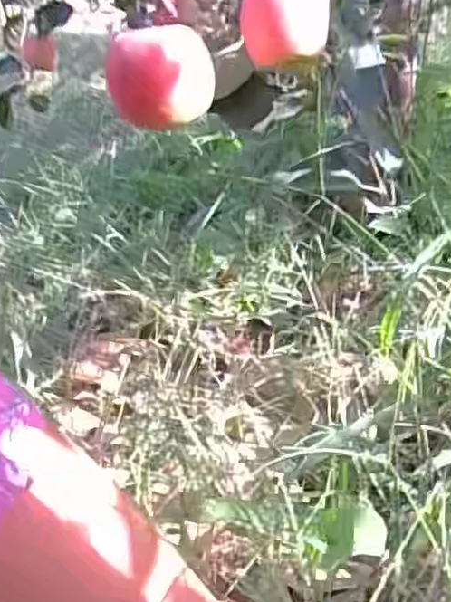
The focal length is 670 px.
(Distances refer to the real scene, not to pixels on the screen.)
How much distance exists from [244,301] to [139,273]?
0.178m

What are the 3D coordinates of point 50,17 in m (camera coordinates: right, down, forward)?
(-0.311, -0.503, 1.307)

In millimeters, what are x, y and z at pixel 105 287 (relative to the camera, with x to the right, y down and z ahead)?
(-191, -18, 1113)

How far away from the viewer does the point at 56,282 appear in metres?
1.139

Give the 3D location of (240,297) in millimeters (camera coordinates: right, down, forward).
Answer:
(25, -3, 1054)

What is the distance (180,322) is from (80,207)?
366 millimetres

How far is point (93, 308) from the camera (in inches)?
43.51

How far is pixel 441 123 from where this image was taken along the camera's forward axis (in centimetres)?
139.6

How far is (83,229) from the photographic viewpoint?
126.3 cm

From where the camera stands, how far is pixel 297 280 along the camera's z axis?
1066mm

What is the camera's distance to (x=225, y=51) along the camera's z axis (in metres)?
0.539

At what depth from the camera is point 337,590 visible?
557 mm

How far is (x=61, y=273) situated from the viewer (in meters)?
1.151

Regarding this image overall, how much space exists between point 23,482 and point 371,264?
3.151 ft

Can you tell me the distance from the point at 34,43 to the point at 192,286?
2.189 ft

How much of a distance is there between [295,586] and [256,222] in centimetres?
65.5

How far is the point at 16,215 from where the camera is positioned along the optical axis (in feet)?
4.240
